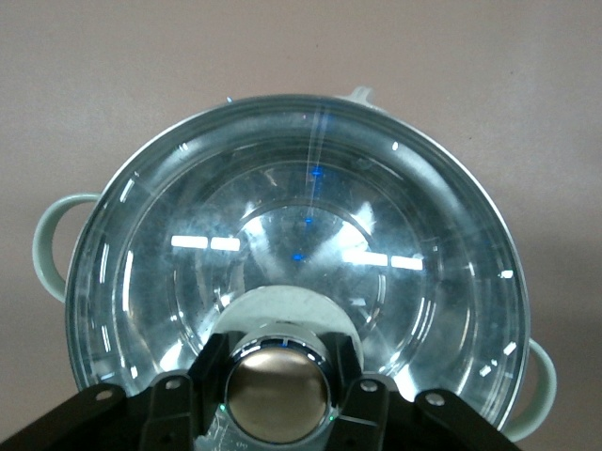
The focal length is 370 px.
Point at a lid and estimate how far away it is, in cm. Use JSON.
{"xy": [318, 194], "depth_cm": 20.1}
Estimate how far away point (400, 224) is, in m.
0.20
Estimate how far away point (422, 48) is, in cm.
29.8
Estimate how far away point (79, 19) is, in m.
0.31
